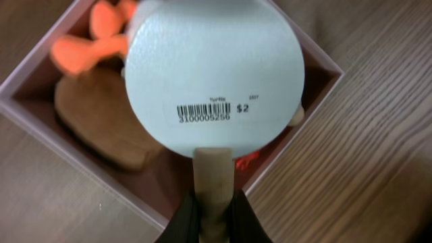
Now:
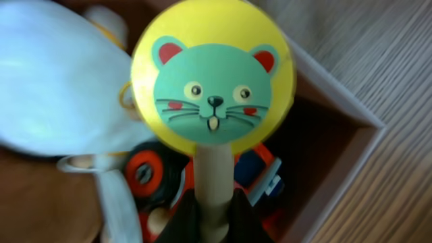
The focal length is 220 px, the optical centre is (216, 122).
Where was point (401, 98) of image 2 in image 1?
[381, 80]
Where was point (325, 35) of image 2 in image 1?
[327, 31]
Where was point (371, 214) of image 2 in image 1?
[355, 164]
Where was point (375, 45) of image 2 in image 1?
[363, 40]
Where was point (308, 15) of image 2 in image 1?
[315, 16]
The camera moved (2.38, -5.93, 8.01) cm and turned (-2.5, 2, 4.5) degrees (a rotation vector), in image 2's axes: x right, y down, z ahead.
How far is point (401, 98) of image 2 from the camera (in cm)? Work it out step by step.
In image 1: (381, 80)
Lens distortion: small
Corrected for the turn = (381, 80) rotated by (2.5, -2, -4.5) degrees = (367, 59)
Parallax in y = 59 - 98 = -39 px
Pixels from centre = 59 - 122 = -63 px
Depth = (focal length * move down - pixels from centre * move ahead) / parallax = (220 * (-5.93) - (-63) * 8.01) / (-39) = (-1304.6 - (-504.63)) / (-39) = -799.97 / (-39) = 20.5 cm
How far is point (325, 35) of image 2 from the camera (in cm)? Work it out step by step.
In image 1: (327, 31)
Lens distortion: small
Corrected for the turn = (327, 31) rotated by (2.5, -2, -4.5) degrees = (312, 13)
Parallax in y = 13 - 35 = -22 px
Pixels from centre = 13 - 122 = -109 px
Depth = (focal length * move down - pixels from centre * move ahead) / parallax = (220 * (-5.93) - (-109) * 8.01) / (-22) = (-1304.6 - (-873.09)) / (-22) = -431.51 / (-22) = 19.6 cm
